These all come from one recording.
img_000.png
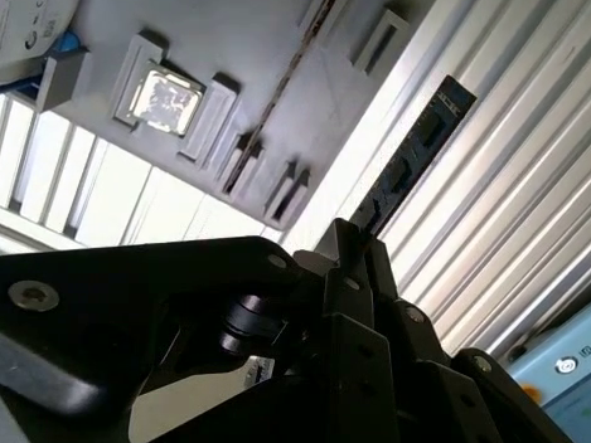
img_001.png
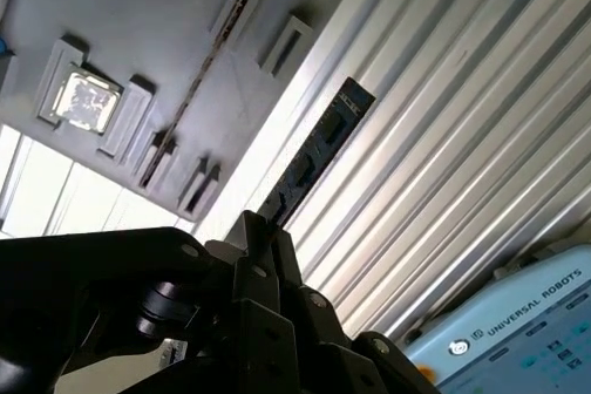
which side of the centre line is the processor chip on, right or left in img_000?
left

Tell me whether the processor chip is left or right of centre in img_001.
left

